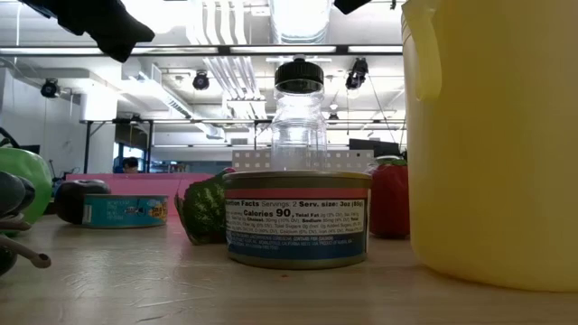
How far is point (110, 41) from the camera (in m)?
0.348
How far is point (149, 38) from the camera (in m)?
0.334
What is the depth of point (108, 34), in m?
0.330
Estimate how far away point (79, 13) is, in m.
0.312
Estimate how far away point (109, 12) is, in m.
0.323
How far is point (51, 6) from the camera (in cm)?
31.3
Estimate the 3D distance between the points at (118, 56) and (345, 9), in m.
0.311
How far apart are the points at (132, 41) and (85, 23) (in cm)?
4.6
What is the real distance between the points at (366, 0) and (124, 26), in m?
0.279
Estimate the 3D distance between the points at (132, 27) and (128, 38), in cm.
1.7
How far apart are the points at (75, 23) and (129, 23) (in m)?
0.052
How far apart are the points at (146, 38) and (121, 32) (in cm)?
2.6
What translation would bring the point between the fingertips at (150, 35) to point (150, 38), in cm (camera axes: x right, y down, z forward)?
0.0, 0.3, 0.1
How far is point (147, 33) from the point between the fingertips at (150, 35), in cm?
0.5
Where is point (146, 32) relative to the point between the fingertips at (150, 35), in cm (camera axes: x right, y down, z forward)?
-0.2, -0.1, -0.5
